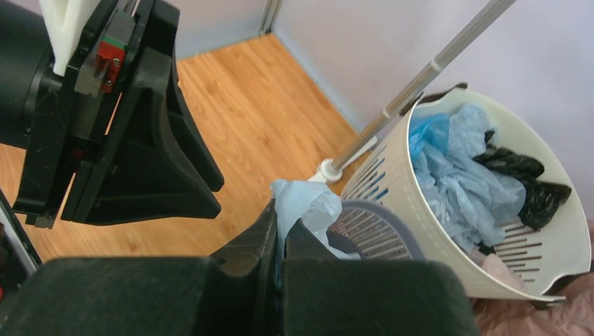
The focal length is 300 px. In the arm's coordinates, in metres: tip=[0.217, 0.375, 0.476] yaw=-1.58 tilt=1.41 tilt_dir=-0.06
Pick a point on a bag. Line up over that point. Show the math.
Bag: pixel (305, 199)
Going straight down, the gripper lands at: (282, 205)
Offset right in the picture ≈ 0.003 m
Offset up in the picture ≈ -0.007 m
Picture right, in the arm's axes = (cos(yaw), sin(yaw)) = (cos(-1.58), sin(-1.58)) = (-0.009, -1.000)
Picture up, in the arm's axes = (-sin(yaw), cos(yaw)) = (1.000, -0.009)
Move = offset right * picture right + offset up * picture up = 0.003 * (-0.009, -1.000) + (-0.007) * (1.000, -0.009) = (-0.007, -0.003) m
Target = tip + move = (0.217, 0.375) + (-0.007, -0.003) = (0.210, 0.372) m
Length of the move = sqrt((-0.007)^2 + (-0.003)^2) = 0.008 m
Lined up already (within 0.02 m)? 0.008 < 0.02, so yes
